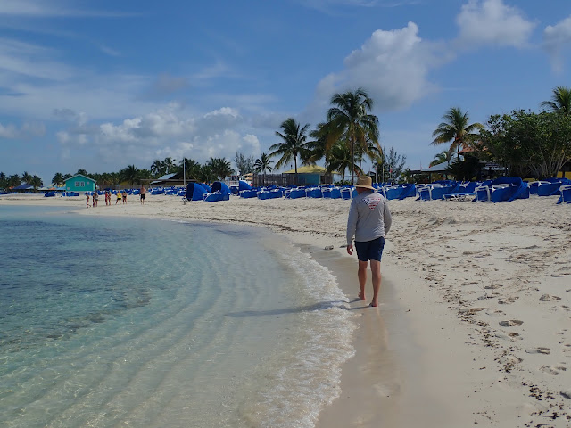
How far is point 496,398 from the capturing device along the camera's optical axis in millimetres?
2902

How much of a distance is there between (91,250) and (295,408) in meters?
10.9

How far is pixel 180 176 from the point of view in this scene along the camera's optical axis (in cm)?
7888

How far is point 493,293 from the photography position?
527cm

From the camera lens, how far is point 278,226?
58.0ft

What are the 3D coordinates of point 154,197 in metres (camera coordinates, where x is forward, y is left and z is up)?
(47.00, 13.12, 1.66)

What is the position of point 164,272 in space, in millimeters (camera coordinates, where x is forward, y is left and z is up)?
(8945, 2310, -1116)

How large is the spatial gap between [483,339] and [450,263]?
354 centimetres

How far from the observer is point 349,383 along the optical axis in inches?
137

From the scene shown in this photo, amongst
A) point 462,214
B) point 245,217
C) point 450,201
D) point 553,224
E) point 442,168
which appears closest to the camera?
point 553,224

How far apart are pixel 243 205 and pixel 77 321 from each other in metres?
23.4

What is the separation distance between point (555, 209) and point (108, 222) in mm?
19426

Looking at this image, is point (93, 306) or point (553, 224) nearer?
point (93, 306)

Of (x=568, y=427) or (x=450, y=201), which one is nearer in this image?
(x=568, y=427)

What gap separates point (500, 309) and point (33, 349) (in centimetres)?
473

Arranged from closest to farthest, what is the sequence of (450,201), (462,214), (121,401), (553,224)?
(121,401) < (553,224) < (462,214) < (450,201)

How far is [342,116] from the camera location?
35.8 m

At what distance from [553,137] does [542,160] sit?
171cm

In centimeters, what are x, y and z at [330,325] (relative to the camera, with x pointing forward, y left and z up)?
(505, -49, -120)

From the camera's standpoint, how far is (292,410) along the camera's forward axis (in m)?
3.16

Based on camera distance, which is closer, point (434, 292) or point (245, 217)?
point (434, 292)

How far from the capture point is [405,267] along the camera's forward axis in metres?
7.66

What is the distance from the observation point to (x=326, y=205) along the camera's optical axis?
22.6 meters
